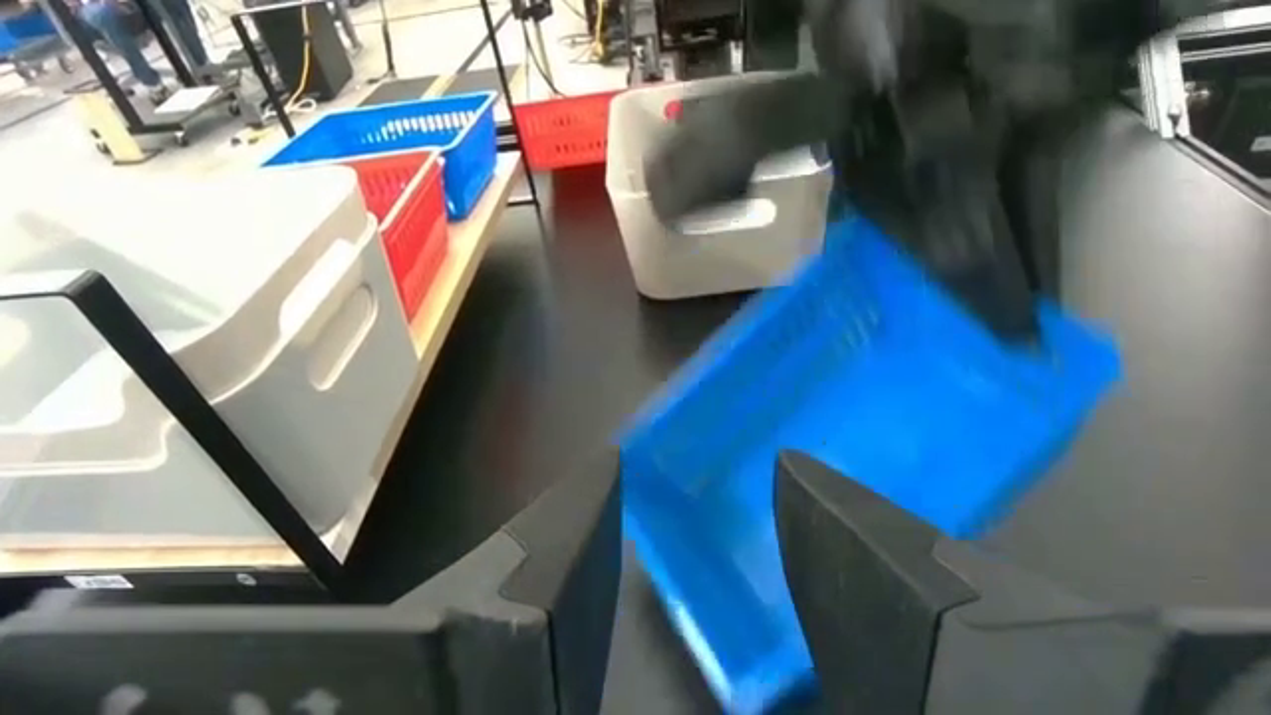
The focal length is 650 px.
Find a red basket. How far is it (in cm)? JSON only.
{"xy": [563, 126], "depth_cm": 57.0}
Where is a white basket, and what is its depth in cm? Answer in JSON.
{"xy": [739, 245], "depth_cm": 39.9}
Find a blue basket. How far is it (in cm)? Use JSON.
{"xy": [854, 374], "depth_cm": 23.5}
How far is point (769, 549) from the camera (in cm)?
23.1
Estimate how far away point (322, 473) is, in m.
0.260
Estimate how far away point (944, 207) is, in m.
0.190
